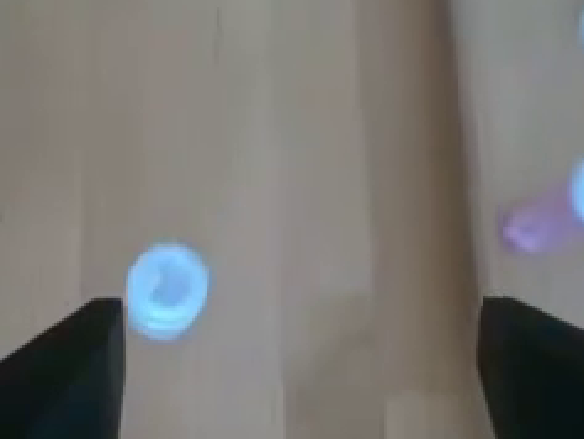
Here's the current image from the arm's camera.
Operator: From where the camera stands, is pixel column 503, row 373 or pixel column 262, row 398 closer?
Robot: pixel column 503, row 373
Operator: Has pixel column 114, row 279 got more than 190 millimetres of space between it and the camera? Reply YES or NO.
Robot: YES
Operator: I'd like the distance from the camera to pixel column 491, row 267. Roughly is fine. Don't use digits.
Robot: three hundred sixty-three millimetres
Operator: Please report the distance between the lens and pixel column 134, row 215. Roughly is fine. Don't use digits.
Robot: three hundred eighty-one millimetres
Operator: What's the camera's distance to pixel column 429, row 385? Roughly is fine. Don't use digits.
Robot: three hundred ninety-one millimetres
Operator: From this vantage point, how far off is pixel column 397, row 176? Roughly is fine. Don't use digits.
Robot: four hundred fifteen millimetres
